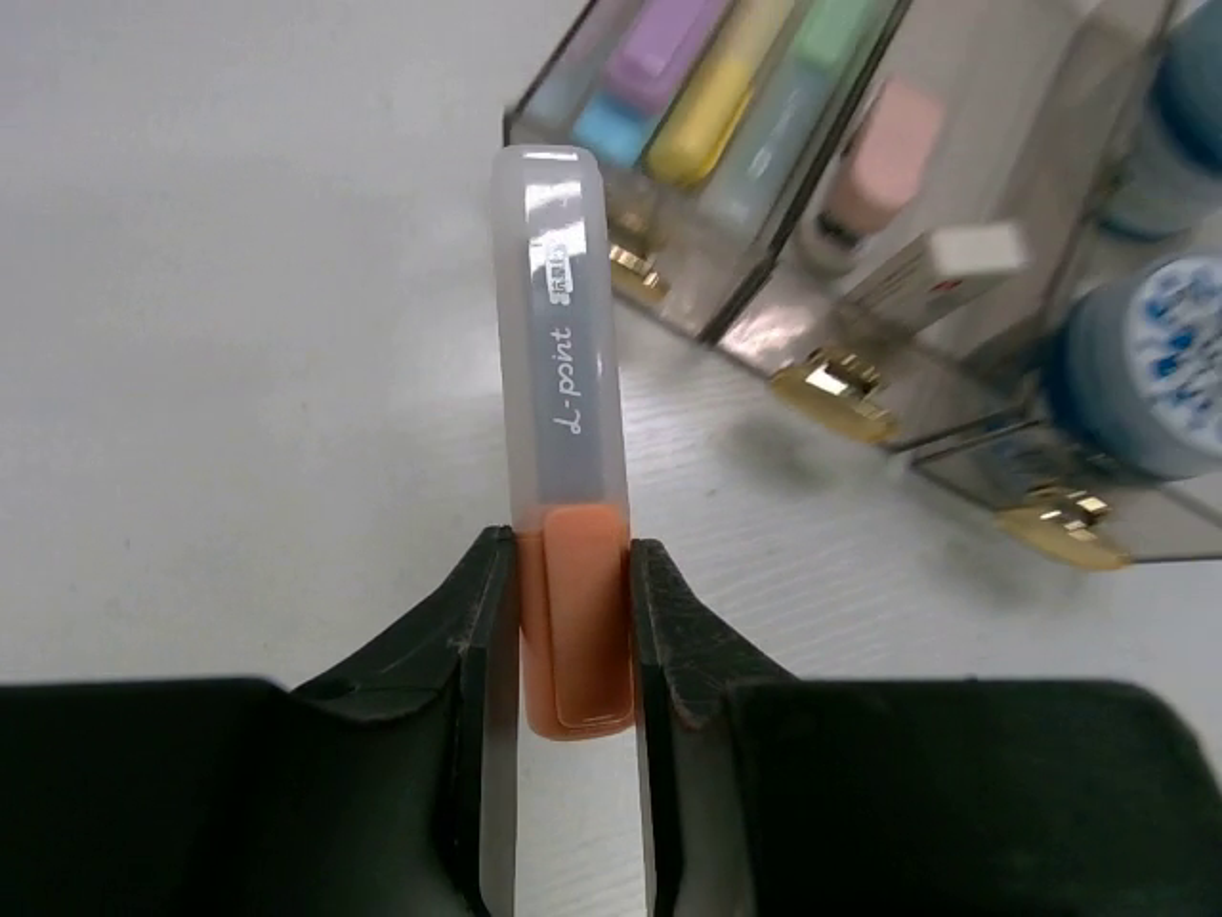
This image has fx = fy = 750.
Prompt: For a two-finger grasp, how wide is the orange highlighter near (x=548, y=214) (cm)?
Response: 2.4

Prompt: The pink highlighter near (x=881, y=176) — how wide is it in reality (cm)?
Response: 2.4

Prompt: Sanity check: how long is the pink highlighter near (x=881, y=176) really (cm)?
Response: 6.7

